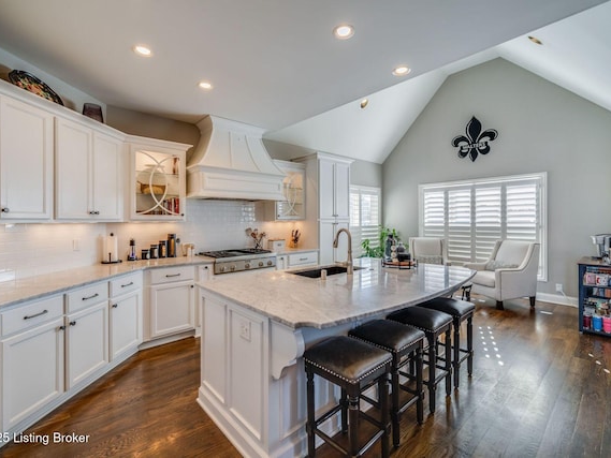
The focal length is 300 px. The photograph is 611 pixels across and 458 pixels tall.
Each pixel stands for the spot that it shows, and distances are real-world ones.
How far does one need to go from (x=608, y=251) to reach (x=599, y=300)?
64 centimetres

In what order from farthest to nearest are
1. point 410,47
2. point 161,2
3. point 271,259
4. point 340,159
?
point 340,159 → point 271,259 → point 410,47 → point 161,2

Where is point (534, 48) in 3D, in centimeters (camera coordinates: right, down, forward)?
(279, -220, 352)

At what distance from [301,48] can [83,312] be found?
2.68 m

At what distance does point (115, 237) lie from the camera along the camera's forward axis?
10.9ft

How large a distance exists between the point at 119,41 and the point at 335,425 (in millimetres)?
3084

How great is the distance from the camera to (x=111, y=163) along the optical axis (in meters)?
3.10

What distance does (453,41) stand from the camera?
218cm

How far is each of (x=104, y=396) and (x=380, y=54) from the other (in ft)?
11.4

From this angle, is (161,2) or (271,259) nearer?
(161,2)

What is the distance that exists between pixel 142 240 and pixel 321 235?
99.4 inches

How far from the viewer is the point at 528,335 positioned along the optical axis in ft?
11.2

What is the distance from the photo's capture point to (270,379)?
5.31 feet

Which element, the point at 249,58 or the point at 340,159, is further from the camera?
the point at 340,159

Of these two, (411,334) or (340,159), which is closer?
(411,334)

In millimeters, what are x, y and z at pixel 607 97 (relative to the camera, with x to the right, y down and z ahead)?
(3766, -1647, 3581)

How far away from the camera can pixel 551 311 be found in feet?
13.9

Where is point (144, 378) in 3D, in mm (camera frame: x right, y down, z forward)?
(-1405, 1306, 2629)

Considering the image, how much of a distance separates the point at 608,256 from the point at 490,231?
5.85 ft

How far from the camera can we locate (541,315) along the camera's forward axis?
4.07 meters

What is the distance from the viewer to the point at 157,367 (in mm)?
2820

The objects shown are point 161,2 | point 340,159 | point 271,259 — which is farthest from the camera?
point 340,159

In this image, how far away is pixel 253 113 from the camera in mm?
3635
